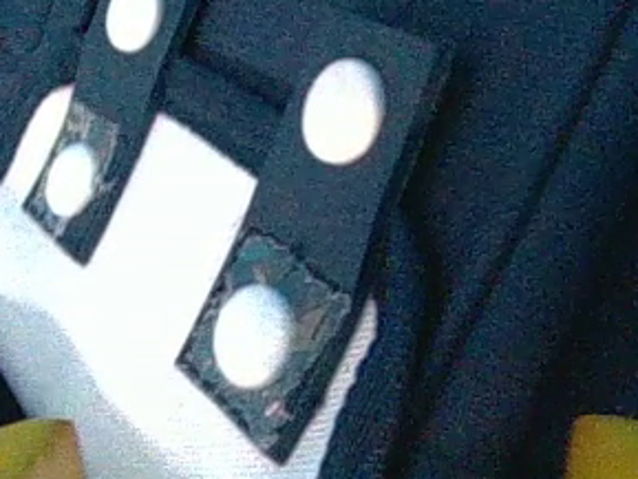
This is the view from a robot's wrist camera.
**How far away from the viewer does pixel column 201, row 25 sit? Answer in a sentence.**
Pixel column 201, row 25 sits about 0.136m away.

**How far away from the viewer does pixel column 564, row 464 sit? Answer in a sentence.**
Pixel column 564, row 464 sits about 0.096m away.

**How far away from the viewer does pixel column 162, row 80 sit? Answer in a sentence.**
Pixel column 162, row 80 sits about 0.134m away.

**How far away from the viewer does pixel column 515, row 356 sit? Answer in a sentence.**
Pixel column 515, row 356 sits about 0.094m away.

